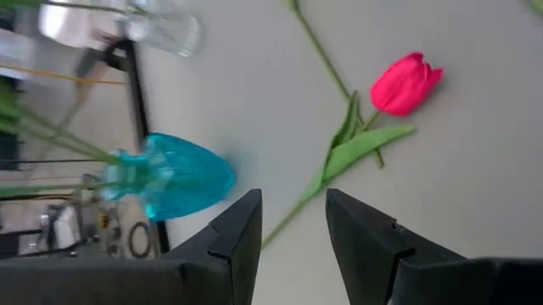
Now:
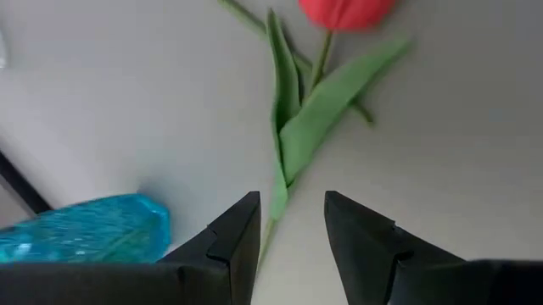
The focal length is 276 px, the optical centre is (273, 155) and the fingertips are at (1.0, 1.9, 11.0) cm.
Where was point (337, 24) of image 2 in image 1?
[383, 107]
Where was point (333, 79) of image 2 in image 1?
[371, 133]
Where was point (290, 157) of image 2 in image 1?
[331, 165]
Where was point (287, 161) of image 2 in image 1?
[329, 165]
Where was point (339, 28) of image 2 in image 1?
[384, 110]
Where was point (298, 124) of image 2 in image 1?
[343, 148]
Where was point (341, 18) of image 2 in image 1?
[386, 105]
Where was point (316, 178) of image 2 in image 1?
[340, 185]
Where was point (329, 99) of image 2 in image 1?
[365, 142]
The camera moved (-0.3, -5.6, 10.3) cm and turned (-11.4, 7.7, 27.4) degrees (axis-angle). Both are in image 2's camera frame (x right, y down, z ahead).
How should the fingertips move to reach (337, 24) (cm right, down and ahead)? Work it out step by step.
In image 1: (383, 107)
Lens distortion: small
With the camera's turn undone = (383, 107) rotated by (11.4, -7.7, -27.4) degrees = (301, 13)
Parallax in x = 301 - 337 = -36 px
Pixels from centre = 301 - 273 = 28 px
Depth = (focal length × move right - pixels from centre × move ahead) / parallax = (276 × (-0.3) - 28 × 10.3) / (-36) = (-82.8 - 288.4) / (-36) = -371.2 / (-36) = 10.3 cm
Right of the camera = (x - centre x) × depth / focal length = (337 - 273) × 10.3 / 276 = 2.4 cm
Down from the camera = (y - centre y) × depth / focal length = (24 - 155) × 10.3 / 276 = -4.9 cm
Offset = (right, down, depth) - fingertips = (2.4, -4.9, 10.3) - (1.0, 1.9, 11.0) = (1.4, -6.8, -0.7) cm
If I closed now, would that point be between the fingertips? no
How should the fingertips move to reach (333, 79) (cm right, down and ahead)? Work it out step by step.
In image 1: (371, 133)
Lens distortion: small
With the camera's turn undone = (371, 133) rotated by (11.4, -7.7, -27.4) degrees = (302, 44)
Parallax in y = 44 - 79 = -35 px
Pixels from centre = 44 - 155 = -111 px
Depth = (focal length × move down - pixels from centre × move ahead) / parallax = (276 × (-5.6) - (-111) × 10.3) / (-35) = (-1545.6 - (-1143.3)) / (-35) = -402.3 / (-35) = 11.5 cm
Right of the camera = (x - centre x) × depth / focal length = (333 - 273) × 11.5 / 276 = 2.5 cm
Down from the camera = (y - centre y) × depth / focal length = (79 - 155) × 11.5 / 276 = -3.2 cm
Offset = (right, down, depth) - fingertips = (2.5, -3.2, 11.5) - (1.0, 1.9, 11.0) = (1.5, -5.1, 0.5) cm
If I closed now, would that point be between the fingertips? no
